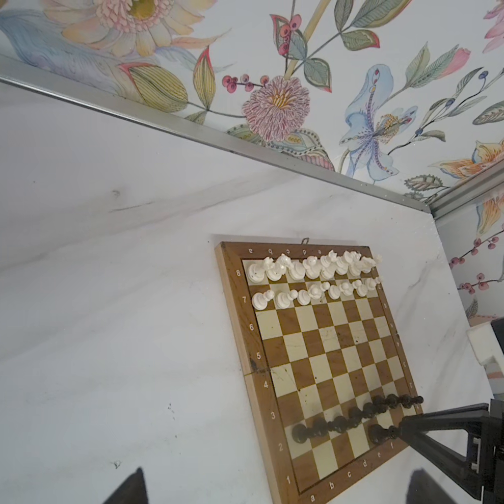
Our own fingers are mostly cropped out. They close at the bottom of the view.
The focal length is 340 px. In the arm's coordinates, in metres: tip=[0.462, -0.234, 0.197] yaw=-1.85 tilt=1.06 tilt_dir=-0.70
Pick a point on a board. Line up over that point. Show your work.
Board: at (323, 357)
Spot straight below the gripper: (110, 486)
Offset right in the image ~ 0.184 m
Offset up in the image ~ 0.109 m
Image right, in the arm's axes = (cos(yaw), sin(yaw)) = (cos(-1.85), sin(-1.85)) = (-0.276, -0.961)
Image up, in the arm's axes = (-sin(yaw), cos(yaw)) = (0.961, -0.276)
Move = offset right * image right + offset up * image up = 0.184 * (-0.276, -0.961) + 0.109 * (0.961, -0.276) = (0.054, -0.207) m
Target = tip + move = (0.462, -0.234) + (0.054, -0.207) = (0.516, -0.441) m
Distance to move = sqrt(0.054**2 + (-0.207)**2) = 0.214 m
Lined up already (within 0.02 m)? 0.214 >= 0.02, so no
